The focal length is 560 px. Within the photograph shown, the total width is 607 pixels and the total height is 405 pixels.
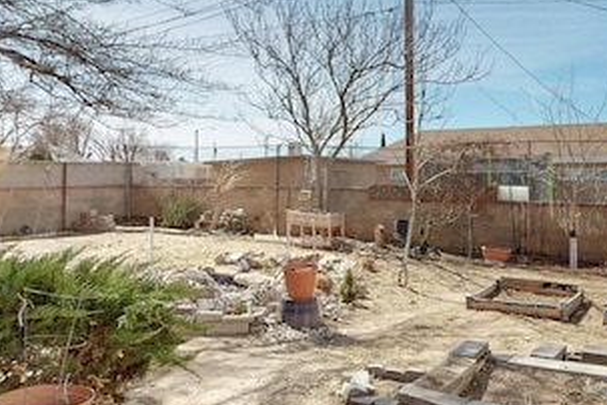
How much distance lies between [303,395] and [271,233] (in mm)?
9499

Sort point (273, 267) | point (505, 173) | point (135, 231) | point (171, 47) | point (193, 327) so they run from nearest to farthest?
point (193, 327) < point (171, 47) < point (273, 267) < point (505, 173) < point (135, 231)

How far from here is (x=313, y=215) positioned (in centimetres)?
1120

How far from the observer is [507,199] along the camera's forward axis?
11.0m

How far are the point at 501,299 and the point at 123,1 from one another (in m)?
5.71

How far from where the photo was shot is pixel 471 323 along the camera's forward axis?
634 cm

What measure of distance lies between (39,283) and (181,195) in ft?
41.7

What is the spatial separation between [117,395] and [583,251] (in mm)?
8727

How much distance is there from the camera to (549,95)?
11245 millimetres

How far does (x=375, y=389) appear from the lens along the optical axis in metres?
4.13

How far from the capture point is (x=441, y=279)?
8.85 meters

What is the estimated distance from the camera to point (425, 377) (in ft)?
12.5

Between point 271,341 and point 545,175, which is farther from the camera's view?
point 545,175

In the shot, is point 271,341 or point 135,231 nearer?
point 271,341

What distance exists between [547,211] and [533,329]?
14.8ft

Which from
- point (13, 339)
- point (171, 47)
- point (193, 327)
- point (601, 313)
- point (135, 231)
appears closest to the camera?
point (13, 339)

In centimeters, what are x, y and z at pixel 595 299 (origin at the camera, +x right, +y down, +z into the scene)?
(391, 128, 747)

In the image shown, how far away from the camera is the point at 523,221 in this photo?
1025cm

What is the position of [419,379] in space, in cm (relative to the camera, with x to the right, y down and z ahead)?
(78, 117, 379)

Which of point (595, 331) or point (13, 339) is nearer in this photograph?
point (13, 339)

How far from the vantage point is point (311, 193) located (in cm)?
1290

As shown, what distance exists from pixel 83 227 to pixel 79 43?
36.6ft

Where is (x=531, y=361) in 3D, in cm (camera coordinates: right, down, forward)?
(182, 125, 447)
